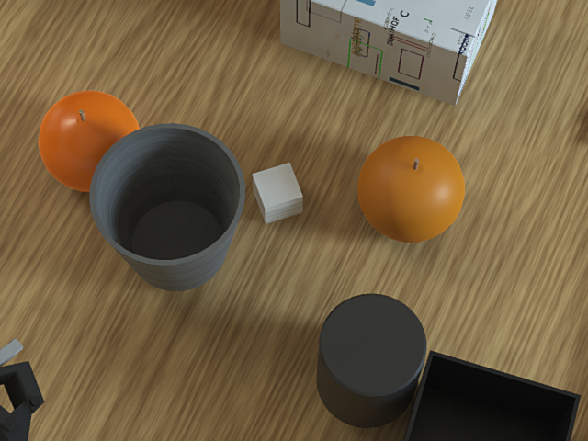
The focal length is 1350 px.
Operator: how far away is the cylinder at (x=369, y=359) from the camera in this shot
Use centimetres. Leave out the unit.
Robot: 72.1
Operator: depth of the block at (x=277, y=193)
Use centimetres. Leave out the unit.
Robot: 80.9
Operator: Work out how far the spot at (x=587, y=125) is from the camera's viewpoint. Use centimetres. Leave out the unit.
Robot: 85.6
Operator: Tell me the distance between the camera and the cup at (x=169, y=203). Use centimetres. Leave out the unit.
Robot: 82.8
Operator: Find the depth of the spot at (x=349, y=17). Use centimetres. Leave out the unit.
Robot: 81.6
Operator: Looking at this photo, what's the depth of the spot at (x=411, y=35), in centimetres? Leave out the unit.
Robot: 80.7
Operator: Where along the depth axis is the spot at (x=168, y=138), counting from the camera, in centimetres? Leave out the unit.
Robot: 77.5
